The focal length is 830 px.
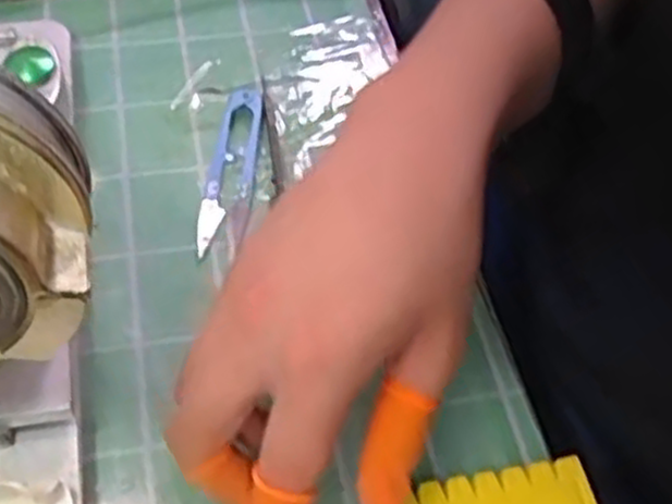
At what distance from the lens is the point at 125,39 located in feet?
1.544

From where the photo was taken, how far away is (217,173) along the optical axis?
0.422 m

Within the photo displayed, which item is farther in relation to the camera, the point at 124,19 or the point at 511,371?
the point at 124,19

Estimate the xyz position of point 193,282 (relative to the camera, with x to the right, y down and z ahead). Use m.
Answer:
(-0.067, 0.014, 0.387)

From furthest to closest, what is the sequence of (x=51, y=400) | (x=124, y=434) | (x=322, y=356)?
1. (x=124, y=434)
2. (x=51, y=400)
3. (x=322, y=356)

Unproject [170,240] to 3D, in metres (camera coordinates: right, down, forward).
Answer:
(-0.081, -0.006, 0.400)

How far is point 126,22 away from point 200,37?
0.046 metres

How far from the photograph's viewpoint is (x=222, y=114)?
44.0cm

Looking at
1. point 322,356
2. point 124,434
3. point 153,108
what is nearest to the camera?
point 322,356

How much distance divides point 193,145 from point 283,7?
4.77 inches

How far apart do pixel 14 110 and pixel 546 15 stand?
223mm

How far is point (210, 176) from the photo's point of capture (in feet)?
1.381

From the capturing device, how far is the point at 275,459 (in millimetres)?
271

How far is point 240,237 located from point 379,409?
0.459 feet

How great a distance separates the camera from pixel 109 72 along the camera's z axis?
455 millimetres

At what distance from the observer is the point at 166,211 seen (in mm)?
409

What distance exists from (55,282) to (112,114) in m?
0.234

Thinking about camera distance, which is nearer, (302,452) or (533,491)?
(302,452)

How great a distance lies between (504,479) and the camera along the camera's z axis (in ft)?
1.105

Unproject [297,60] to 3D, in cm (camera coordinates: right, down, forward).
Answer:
(-2.2, -11.1, 47.2)

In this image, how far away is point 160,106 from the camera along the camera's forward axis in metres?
0.444

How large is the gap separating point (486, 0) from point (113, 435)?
24.1 cm

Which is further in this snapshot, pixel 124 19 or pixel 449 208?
pixel 124 19
